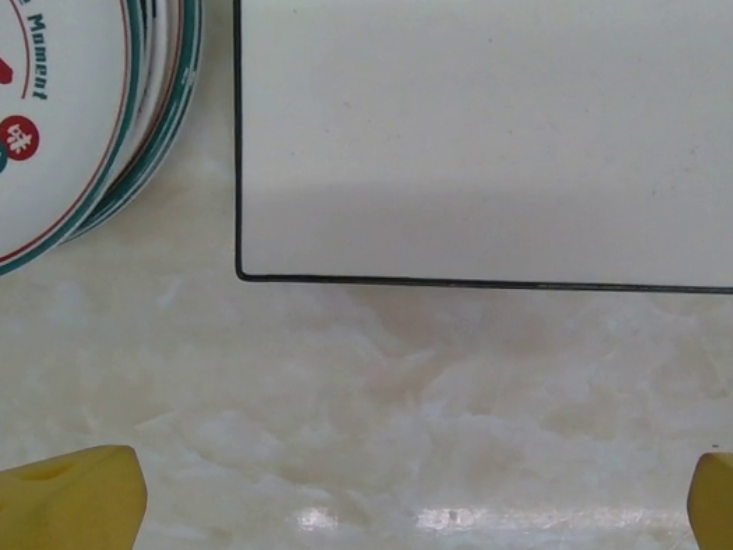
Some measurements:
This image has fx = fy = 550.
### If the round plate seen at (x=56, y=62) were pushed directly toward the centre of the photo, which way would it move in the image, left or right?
right

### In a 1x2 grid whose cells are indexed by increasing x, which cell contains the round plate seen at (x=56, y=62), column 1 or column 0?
column 0

